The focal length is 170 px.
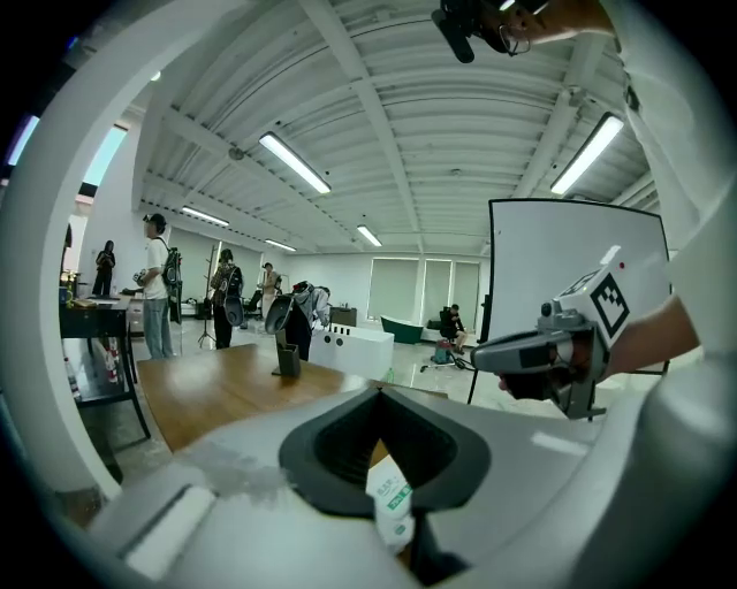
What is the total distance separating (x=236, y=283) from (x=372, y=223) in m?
2.956

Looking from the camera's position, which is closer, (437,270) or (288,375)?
(288,375)

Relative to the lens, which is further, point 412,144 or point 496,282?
point 412,144

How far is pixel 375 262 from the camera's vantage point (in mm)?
4674

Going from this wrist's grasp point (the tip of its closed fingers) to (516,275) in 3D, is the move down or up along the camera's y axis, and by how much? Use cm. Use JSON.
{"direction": "up", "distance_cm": 16.7}

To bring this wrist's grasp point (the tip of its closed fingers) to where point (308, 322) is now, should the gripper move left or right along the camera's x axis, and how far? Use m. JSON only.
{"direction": "left", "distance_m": 0.683}

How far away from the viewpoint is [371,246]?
4649 mm

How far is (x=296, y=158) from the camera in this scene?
156.2cm

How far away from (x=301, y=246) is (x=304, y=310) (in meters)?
3.670

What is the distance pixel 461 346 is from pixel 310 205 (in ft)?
14.520

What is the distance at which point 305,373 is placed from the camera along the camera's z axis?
61.7 centimetres

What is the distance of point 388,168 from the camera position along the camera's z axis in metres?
2.075

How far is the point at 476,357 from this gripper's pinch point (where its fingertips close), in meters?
0.121

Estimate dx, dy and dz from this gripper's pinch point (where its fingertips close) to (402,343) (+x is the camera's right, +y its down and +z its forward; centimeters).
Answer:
(80.6, 116.8, 434.2)

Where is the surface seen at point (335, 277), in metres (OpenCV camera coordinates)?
(-1.004, -0.544, 4.782)

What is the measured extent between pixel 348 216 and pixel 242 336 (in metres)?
3.503

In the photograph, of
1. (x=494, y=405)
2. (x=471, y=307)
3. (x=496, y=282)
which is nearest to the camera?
(x=496, y=282)

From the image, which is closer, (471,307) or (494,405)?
(494,405)

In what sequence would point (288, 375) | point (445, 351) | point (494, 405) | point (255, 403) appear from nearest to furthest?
1. point (255, 403)
2. point (288, 375)
3. point (494, 405)
4. point (445, 351)

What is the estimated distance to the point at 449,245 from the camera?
4.290 meters

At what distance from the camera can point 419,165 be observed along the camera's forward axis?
1.926 m

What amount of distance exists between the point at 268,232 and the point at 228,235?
1.285m

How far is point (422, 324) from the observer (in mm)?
4434

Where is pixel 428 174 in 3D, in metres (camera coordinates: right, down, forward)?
(0.799, -1.719, 2.061)

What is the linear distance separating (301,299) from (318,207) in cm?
243.9

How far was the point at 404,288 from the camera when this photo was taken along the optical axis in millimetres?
4523

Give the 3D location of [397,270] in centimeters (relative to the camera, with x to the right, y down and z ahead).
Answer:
(70.3, -70.4, 456.9)
